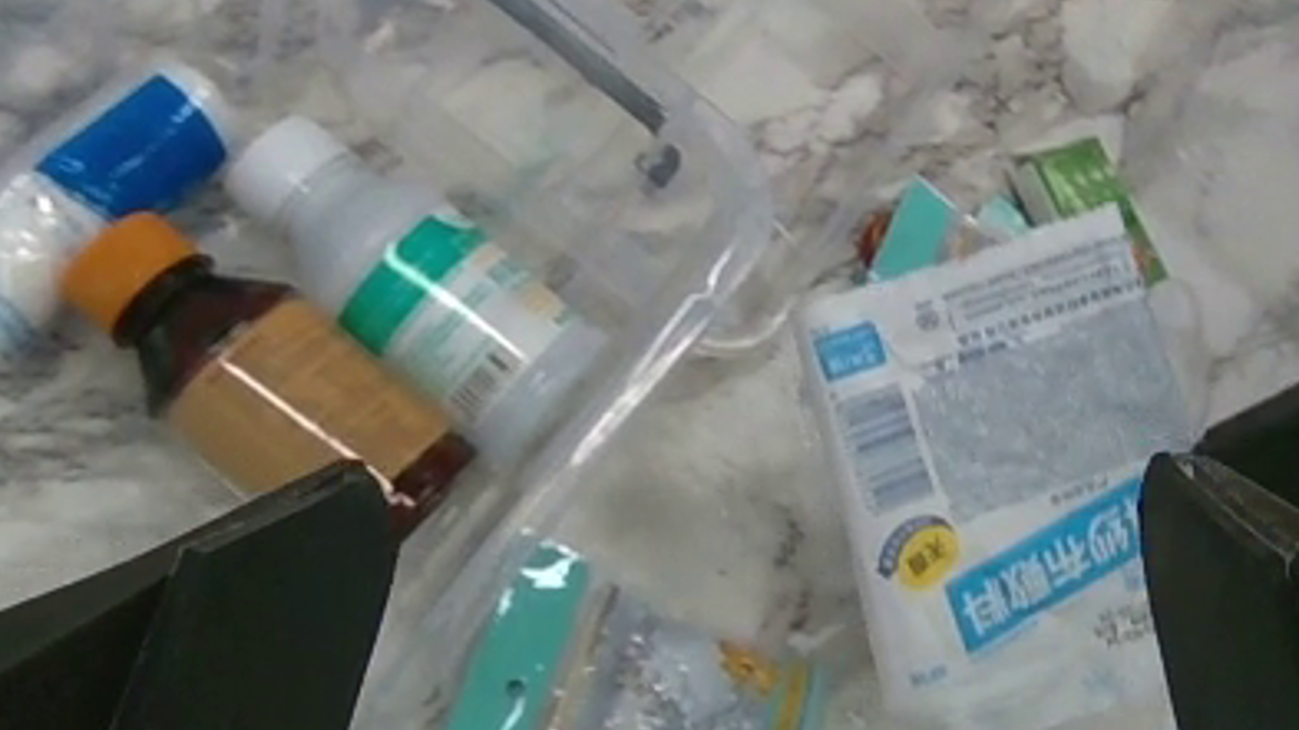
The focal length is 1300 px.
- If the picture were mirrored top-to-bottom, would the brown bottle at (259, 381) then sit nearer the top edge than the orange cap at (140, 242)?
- Yes
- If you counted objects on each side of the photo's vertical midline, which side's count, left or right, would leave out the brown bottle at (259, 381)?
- Right
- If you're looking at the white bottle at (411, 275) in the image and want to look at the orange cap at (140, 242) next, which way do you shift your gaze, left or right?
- Left
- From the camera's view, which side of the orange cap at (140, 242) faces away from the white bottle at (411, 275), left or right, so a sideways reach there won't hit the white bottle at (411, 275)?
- Left
